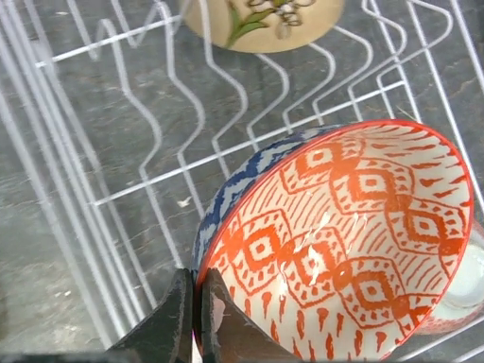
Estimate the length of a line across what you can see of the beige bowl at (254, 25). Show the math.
Actual size: about 9.4 cm
Edges: (189, 26), (332, 26)
Apparent size = 332 - 189 = 143 px
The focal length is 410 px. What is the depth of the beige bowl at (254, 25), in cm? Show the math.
Distance = focal length * actual size / apparent size = 410 * 9.4 / 143 = 27.0 cm
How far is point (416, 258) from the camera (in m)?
0.18
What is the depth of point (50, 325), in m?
0.32
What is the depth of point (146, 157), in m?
0.33
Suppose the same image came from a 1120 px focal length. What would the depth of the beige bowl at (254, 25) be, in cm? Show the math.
Distance = focal length * actual size / apparent size = 1120 * 9.4 / 143 = 73.6 cm
